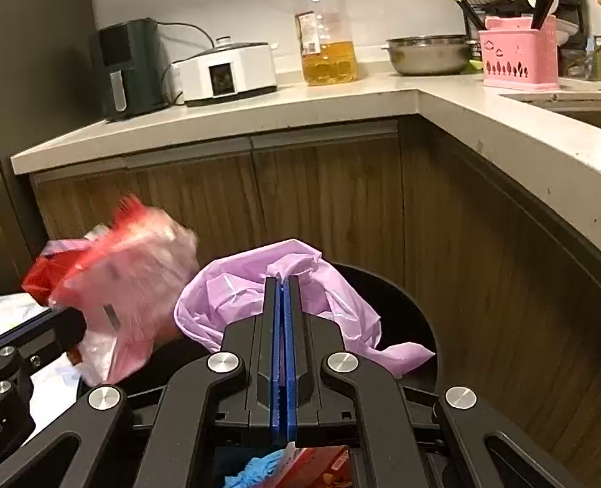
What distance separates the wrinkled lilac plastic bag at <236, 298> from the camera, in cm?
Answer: 13.5 centimetres from the camera.
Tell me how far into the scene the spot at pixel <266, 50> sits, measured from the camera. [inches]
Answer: The spot at pixel <266, 50> sits about 35.8 inches away.
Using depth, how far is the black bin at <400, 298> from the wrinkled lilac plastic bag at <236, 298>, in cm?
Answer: They're about 15.0 centimetres apart.
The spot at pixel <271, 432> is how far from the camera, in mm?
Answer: I'd estimate 72 millimetres.
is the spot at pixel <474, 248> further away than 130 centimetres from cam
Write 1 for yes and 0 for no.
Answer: 0
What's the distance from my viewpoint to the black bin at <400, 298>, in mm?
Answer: 253 millimetres.
